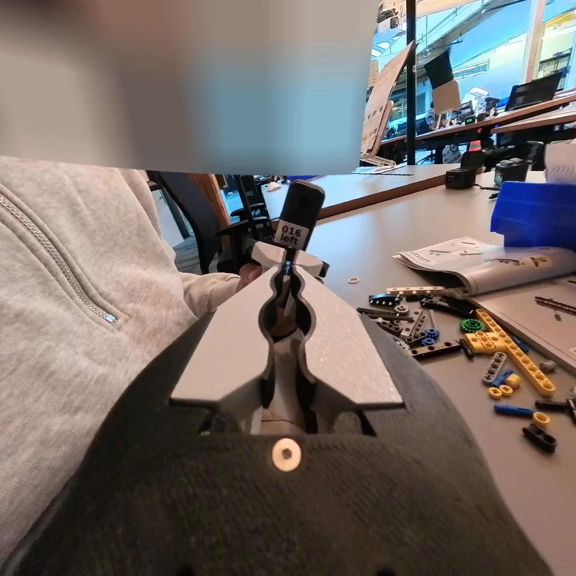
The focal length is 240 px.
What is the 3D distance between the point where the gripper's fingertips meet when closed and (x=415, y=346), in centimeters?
17.9

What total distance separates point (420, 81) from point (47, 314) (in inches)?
259.65

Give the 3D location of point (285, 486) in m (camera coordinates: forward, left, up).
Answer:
(0.046, 0.001, -0.037)

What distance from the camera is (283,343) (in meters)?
0.312

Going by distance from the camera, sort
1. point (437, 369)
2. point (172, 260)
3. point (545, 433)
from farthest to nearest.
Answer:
1. point (172, 260)
2. point (437, 369)
3. point (545, 433)

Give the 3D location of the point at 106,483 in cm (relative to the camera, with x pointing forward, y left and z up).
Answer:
(4.9, 3.7, -4.0)

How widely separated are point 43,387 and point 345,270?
1.321ft

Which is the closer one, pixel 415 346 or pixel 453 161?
pixel 415 346

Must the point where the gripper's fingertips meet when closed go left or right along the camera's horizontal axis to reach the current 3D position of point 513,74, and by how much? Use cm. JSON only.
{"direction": "right", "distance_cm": 428.7}

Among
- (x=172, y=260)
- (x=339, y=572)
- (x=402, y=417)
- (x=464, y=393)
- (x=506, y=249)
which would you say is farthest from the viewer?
(x=506, y=249)

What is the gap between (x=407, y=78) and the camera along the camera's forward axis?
4.521 feet

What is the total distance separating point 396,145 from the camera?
410.2 cm

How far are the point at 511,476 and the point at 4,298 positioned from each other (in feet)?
0.982

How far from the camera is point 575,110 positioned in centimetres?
153.2

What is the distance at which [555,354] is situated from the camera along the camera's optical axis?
0.649 feet

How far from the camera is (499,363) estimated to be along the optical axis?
0.676ft

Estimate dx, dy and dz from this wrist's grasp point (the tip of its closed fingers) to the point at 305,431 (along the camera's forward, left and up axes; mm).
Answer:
(54, -15, -137)

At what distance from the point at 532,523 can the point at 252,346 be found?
0.183m

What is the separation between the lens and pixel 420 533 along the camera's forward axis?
40mm

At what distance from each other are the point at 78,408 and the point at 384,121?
1397 millimetres

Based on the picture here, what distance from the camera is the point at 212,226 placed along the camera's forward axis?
1294mm

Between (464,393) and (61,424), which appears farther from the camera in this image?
(464,393)

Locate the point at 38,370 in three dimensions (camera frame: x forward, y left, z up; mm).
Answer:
(124, 128, -42)

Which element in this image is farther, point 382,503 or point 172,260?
point 172,260

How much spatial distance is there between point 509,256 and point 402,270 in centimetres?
12.9

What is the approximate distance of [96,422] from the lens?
0.138 meters

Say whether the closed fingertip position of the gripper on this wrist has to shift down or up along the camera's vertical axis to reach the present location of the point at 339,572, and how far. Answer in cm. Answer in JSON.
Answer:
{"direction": "down", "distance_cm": 5.8}
